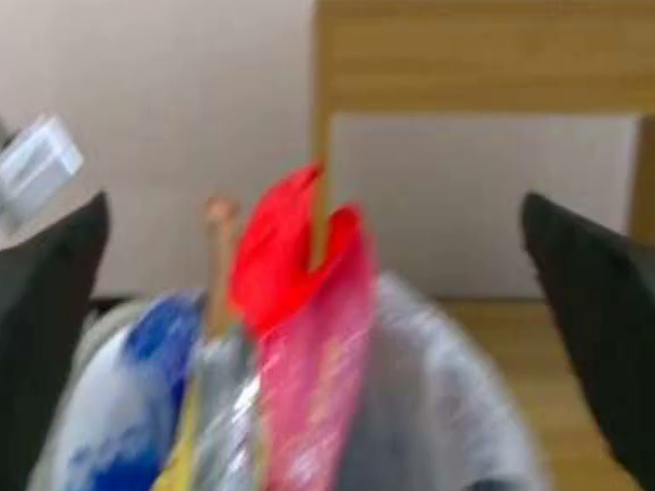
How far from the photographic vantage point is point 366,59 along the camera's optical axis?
0.555m

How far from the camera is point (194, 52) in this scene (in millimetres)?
1033

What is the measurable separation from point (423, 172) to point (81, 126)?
0.687 meters

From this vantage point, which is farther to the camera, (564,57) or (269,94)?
(269,94)

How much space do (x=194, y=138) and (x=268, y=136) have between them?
0.148m

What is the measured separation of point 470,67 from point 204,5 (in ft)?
2.041

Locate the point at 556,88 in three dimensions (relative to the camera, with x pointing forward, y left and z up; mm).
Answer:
(572, -229, 120)

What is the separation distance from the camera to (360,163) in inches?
42.71

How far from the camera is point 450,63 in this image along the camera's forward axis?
56.1 cm

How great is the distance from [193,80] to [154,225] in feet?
0.799

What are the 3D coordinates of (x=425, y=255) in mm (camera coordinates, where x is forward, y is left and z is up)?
(1133, -194, -12)

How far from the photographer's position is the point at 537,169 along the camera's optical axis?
1.101 m

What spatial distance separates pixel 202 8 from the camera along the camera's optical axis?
39.89 inches

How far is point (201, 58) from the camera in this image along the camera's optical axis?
103.6cm

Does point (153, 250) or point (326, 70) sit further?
point (153, 250)

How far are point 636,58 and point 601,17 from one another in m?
0.049

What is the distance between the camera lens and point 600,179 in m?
1.108

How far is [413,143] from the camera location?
3.540ft

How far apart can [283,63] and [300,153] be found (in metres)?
0.135

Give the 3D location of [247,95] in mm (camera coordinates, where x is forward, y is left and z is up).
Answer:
(1056, 159, 223)
